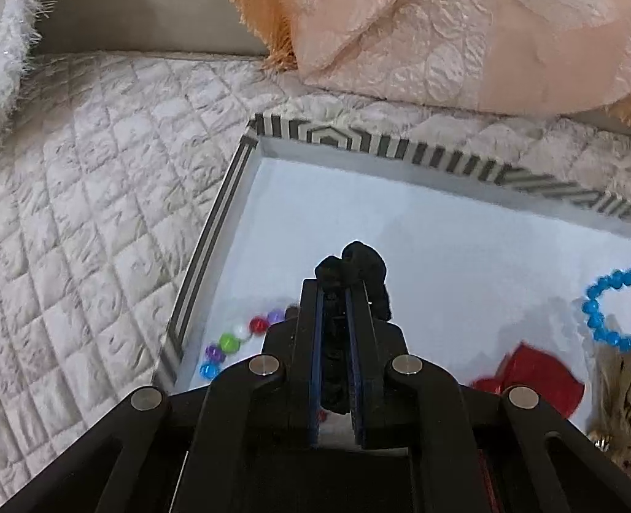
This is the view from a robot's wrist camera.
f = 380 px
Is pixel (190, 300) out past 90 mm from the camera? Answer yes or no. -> Yes
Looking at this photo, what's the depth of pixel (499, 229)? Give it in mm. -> 212 mm
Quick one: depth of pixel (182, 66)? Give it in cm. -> 29.0 cm
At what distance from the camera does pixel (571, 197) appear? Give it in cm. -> 19.5 cm
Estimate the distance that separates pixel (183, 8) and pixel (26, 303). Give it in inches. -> 10.5 in
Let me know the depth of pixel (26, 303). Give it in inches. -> 7.7 in
